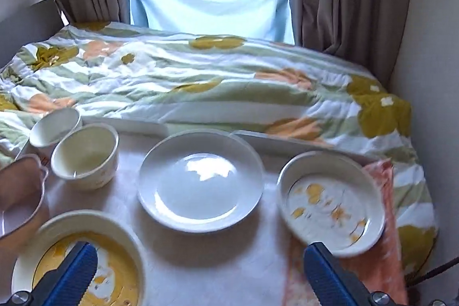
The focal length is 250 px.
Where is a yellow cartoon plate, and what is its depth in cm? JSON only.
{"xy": [118, 276], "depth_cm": 28.3}
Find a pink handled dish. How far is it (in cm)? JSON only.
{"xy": [11, 196], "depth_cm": 35.8}
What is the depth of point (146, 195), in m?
0.35
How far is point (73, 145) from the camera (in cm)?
38.4
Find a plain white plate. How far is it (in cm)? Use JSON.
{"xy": [200, 182], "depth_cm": 37.7}
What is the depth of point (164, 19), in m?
1.40
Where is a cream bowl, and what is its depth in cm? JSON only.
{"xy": [86, 156], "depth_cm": 40.1}
